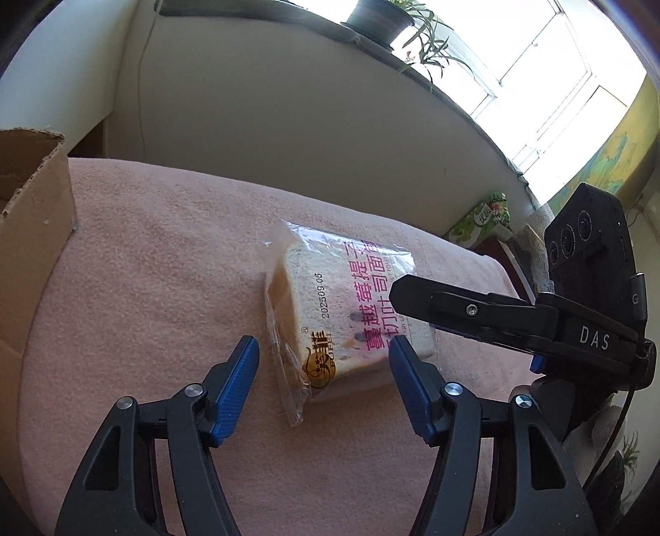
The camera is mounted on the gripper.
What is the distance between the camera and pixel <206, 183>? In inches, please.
~6.9 inches
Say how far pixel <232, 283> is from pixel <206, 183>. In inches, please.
~3.6 inches
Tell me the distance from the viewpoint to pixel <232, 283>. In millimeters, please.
~142 millimeters
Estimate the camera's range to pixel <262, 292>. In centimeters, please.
~14.9 centimeters
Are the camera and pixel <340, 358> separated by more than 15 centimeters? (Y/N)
N
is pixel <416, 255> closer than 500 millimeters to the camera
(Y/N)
Y
